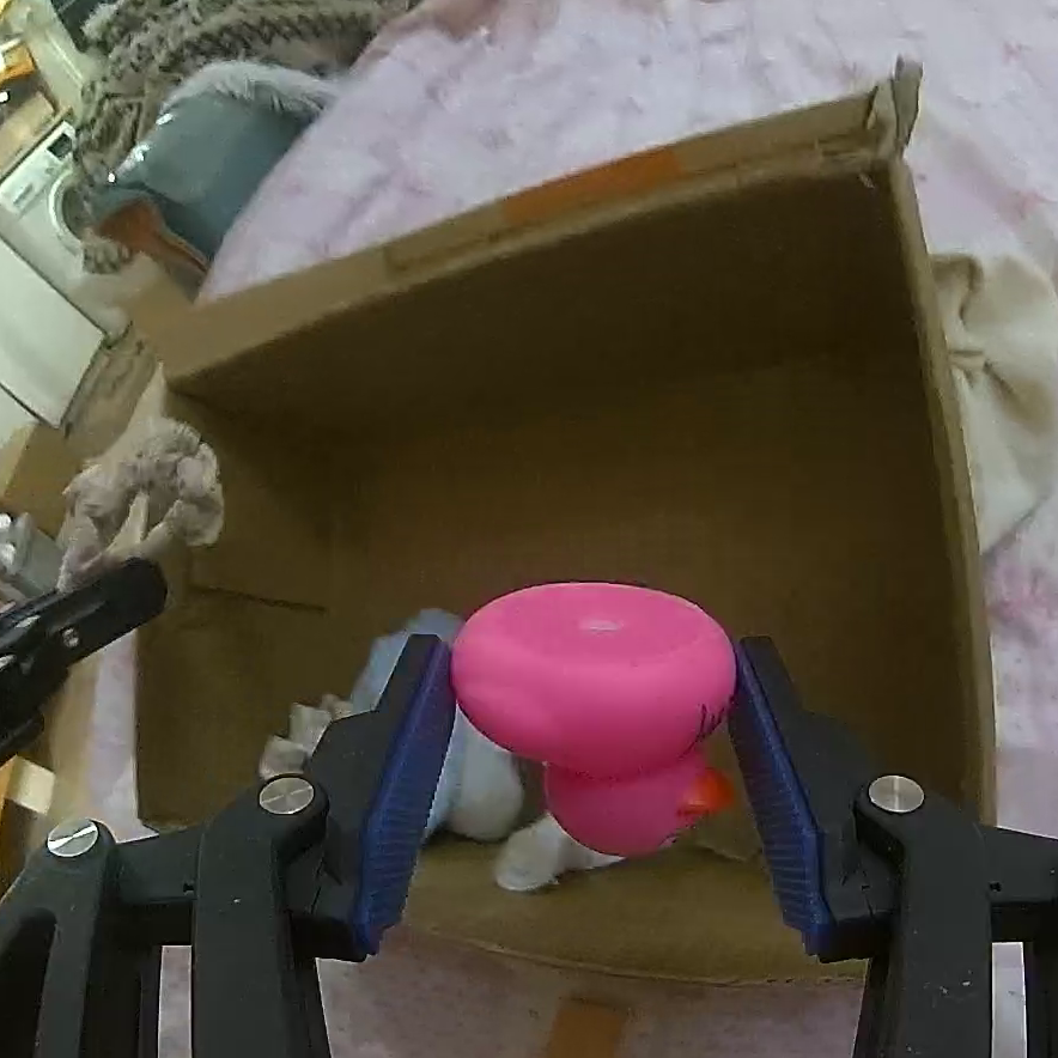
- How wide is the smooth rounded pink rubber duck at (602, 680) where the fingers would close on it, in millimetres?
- Best guess: 38 mm.
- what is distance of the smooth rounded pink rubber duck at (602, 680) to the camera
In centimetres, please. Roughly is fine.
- 10 cm or so.
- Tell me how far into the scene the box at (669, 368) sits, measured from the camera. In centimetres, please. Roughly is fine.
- Somewhere near 27 cm.
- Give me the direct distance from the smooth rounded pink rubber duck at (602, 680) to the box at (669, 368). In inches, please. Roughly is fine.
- Around 7 in, point to point.
